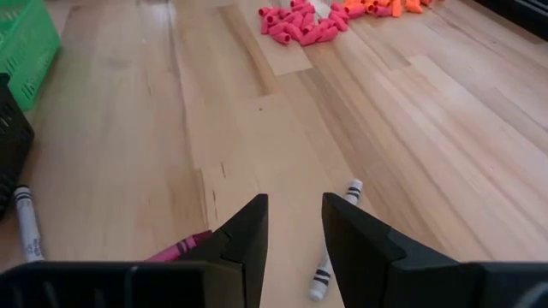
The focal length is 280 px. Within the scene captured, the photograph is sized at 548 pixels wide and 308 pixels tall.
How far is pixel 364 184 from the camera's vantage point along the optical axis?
19.8 centimetres

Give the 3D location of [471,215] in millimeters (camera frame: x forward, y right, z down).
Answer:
(180, 130, 39)

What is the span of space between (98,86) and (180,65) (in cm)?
8.4

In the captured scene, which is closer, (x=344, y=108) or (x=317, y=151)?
(x=317, y=151)

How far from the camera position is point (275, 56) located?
301 mm

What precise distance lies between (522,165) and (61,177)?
0.35m

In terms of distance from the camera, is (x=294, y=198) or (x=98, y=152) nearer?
(x=294, y=198)

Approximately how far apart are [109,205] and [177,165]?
0.05m

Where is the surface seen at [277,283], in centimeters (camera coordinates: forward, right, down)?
(15.9, 0.3, 7.3)

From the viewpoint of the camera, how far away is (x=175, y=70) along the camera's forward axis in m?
0.29

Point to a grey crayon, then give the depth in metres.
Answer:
(320, 284), 0.156 metres

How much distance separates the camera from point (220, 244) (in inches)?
2.56

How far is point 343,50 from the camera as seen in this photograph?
30.3 centimetres

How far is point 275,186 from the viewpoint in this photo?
0.20m

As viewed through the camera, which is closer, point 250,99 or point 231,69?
point 250,99

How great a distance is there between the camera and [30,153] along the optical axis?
0.23 meters

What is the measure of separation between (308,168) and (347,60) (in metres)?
0.15

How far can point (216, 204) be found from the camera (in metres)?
0.19
